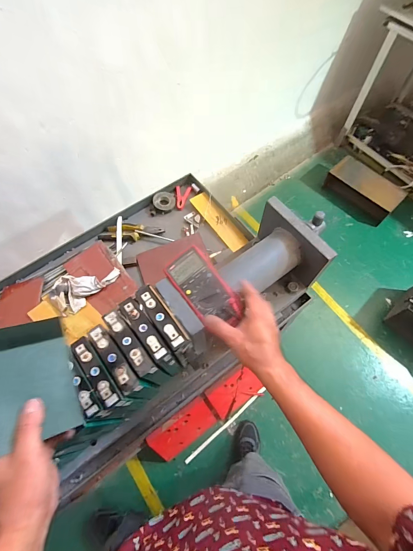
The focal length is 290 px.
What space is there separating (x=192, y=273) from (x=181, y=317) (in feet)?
0.287

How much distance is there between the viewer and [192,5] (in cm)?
112.9

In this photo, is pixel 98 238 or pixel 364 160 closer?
pixel 98 238

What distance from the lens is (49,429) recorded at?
0.350m

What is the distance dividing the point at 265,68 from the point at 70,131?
1.070 meters

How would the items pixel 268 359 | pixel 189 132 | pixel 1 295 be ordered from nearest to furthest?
pixel 268 359 → pixel 1 295 → pixel 189 132

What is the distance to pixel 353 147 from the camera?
79.27 inches

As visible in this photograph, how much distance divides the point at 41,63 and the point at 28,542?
1194 millimetres

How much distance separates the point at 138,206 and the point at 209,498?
2.855ft

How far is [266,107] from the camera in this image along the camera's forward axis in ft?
5.500

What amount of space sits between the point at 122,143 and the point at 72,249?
2.081 feet

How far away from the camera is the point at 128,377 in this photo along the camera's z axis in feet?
1.579

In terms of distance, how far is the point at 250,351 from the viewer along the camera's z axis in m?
0.441

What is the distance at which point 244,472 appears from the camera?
0.658 meters

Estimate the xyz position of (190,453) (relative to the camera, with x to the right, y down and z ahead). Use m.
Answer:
(-0.071, 0.795, 1.277)

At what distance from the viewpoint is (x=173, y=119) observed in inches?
55.24

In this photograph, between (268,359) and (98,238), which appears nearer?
(268,359)

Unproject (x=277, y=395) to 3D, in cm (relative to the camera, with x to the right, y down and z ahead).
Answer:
(10.3, 17.3, 41.5)

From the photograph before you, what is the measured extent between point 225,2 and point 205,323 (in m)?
1.392

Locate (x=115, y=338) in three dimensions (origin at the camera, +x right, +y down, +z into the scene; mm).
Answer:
(-163, 113, 516)

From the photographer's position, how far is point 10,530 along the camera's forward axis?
285 millimetres

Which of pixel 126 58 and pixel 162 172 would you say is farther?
pixel 162 172

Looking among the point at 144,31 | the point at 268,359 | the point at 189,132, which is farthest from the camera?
the point at 189,132
